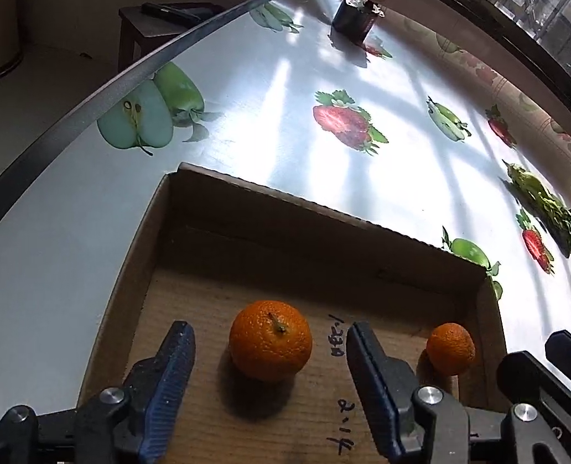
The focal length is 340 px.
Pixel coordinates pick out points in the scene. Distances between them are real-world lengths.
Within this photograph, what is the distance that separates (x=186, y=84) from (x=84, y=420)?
22.0 centimetres

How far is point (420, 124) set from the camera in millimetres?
348

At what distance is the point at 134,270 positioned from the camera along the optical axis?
125 millimetres

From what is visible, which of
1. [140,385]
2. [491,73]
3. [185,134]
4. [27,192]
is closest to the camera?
[140,385]

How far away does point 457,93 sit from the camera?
0.484m

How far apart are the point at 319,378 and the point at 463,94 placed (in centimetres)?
53.6

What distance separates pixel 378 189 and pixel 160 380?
21.4 cm

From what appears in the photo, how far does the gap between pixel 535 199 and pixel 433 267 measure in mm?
316

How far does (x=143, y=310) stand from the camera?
0.144m

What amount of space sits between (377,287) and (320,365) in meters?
0.062

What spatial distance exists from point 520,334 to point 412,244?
0.161m

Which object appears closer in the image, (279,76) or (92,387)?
(92,387)

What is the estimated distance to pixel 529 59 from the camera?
2.843ft

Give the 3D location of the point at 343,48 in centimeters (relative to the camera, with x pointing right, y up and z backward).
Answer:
(7.9, 24.5, -40.3)

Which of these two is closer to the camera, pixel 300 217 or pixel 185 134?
pixel 300 217

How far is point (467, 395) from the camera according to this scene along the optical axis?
0.172 meters

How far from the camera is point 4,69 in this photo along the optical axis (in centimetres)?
106.6

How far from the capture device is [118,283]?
0.111m

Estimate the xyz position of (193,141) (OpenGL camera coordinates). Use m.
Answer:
(-0.059, 0.059, -0.211)

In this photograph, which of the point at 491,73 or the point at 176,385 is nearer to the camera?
the point at 176,385

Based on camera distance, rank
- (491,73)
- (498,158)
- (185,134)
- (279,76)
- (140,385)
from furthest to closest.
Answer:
(491,73)
(498,158)
(279,76)
(185,134)
(140,385)

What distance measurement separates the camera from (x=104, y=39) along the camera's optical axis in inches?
47.11

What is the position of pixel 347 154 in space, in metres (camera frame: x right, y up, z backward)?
(0.050, 0.062, -0.265)
